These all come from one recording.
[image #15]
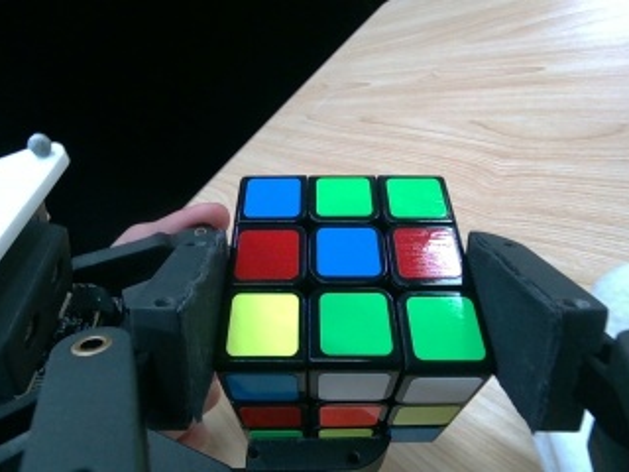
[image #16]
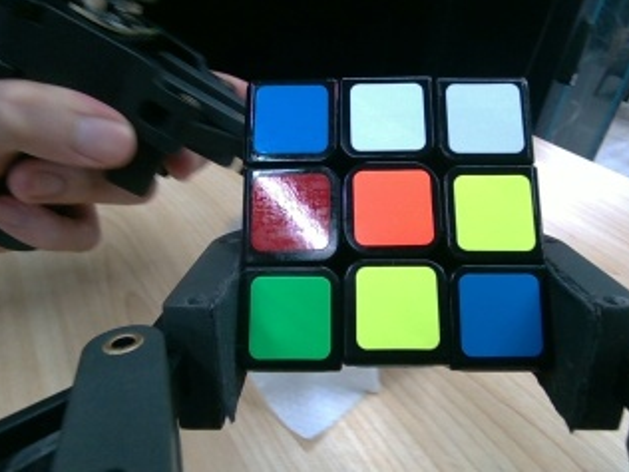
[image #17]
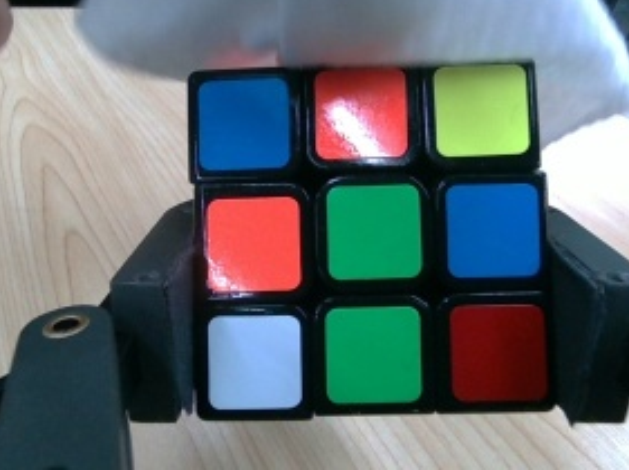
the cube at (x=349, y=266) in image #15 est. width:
0.05 m
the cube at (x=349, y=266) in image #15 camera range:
0.10 m
